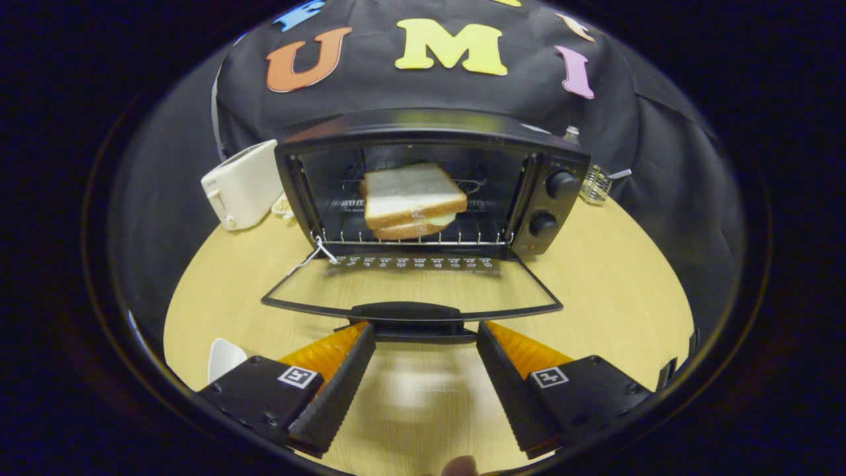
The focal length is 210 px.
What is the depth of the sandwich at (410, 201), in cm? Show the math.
True span ≈ 10.4 cm
Edges: (365, 209), (463, 192)
Span in the image = √((463 - 365)² + (209 - 192)²) = 99 px
Depth = focal length · true span / span in the image = 210 · 10.4 / 99 = 22.1 cm
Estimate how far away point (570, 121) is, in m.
0.514
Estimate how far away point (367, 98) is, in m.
0.475
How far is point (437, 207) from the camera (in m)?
0.208
